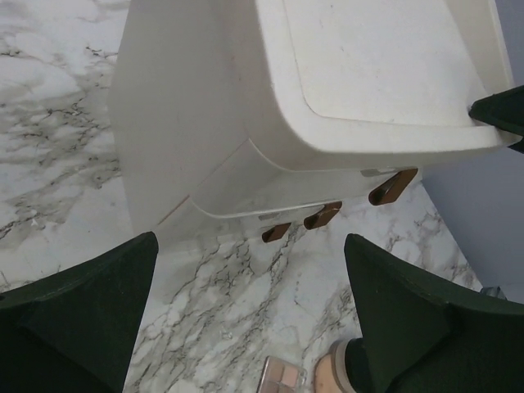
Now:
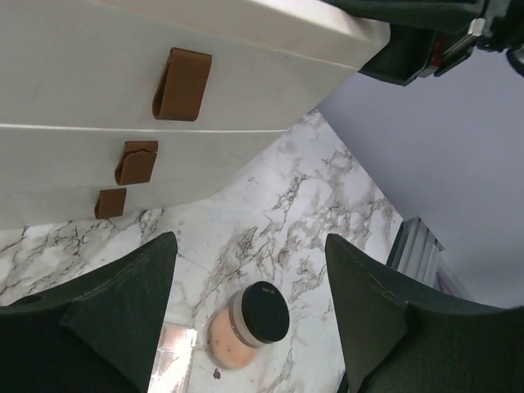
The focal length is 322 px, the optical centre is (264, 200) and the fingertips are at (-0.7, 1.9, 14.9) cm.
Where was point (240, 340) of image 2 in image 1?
[339, 387]
